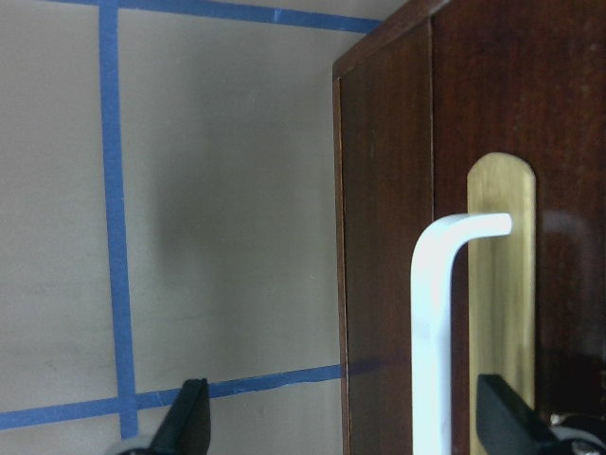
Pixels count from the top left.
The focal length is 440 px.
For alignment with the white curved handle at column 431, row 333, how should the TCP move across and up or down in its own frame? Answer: 2.9 cm right; 2.5 cm up
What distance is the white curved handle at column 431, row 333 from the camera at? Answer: approximately 14.4 cm
